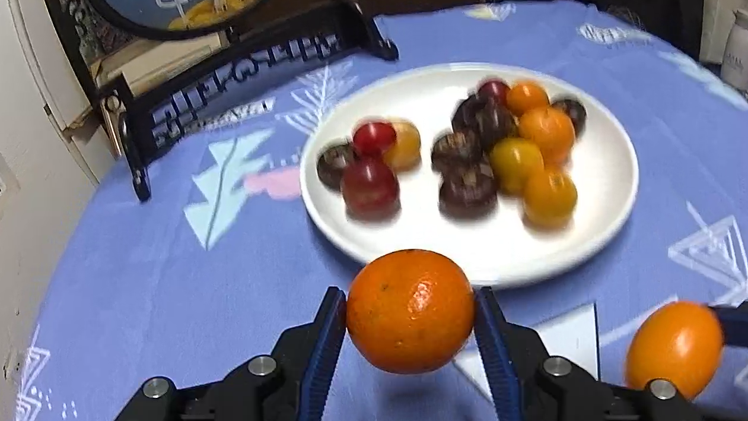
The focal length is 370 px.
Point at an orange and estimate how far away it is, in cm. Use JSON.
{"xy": [410, 312], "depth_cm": 10.7}
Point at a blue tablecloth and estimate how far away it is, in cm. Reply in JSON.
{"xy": [175, 291], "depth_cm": 24.1}
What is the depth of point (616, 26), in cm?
48.4
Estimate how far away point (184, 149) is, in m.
0.394
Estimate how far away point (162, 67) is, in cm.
100.4
